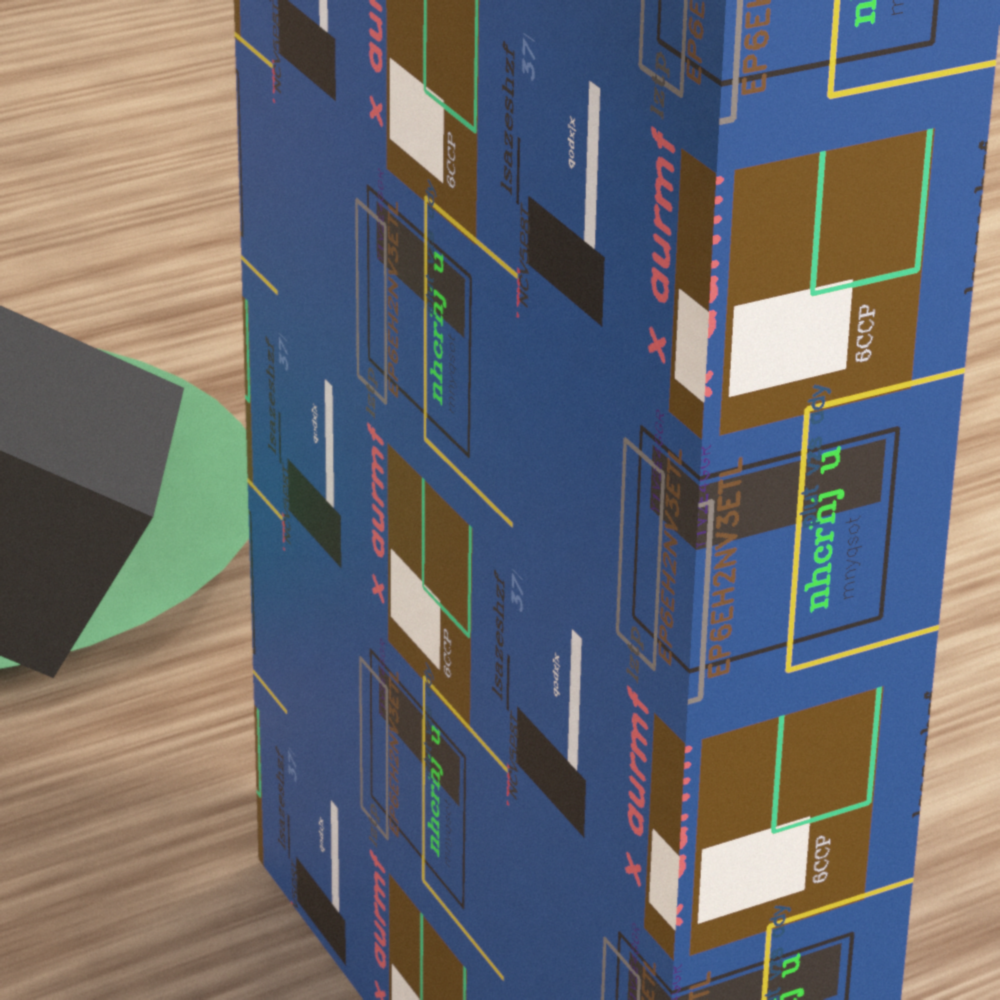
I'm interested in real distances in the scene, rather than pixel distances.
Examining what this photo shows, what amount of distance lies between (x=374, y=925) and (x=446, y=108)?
0.214m

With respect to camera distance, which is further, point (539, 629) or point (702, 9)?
point (539, 629)

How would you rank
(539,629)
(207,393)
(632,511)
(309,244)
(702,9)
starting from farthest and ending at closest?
(207,393) → (309,244) → (539,629) → (632,511) → (702,9)

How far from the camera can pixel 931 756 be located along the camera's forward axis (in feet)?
2.692

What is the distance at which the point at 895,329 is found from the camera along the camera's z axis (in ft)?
1.737

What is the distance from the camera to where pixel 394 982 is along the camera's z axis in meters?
0.709

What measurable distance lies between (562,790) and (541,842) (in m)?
0.019

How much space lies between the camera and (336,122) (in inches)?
24.76

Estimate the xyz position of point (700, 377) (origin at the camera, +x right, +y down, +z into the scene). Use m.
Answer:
(0.033, -0.020, 0.516)

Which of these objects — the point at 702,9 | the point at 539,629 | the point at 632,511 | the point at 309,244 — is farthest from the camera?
the point at 309,244

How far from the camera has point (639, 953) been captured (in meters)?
0.588

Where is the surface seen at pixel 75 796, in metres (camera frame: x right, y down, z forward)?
(-0.107, 0.075, 0.799)

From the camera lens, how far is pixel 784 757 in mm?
564

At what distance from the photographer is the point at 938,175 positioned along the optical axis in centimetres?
51.8

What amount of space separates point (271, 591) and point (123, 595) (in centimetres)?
14.4

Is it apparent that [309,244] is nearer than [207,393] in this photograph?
Yes

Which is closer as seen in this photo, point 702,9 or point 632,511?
point 702,9

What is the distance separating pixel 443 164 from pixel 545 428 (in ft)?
0.179

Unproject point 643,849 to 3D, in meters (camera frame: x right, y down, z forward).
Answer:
(0.026, 0.064, 0.576)

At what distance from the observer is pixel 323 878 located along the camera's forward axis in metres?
0.737

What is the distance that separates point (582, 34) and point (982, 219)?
0.598 m

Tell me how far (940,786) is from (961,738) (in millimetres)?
23

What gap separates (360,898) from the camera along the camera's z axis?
28.23 inches
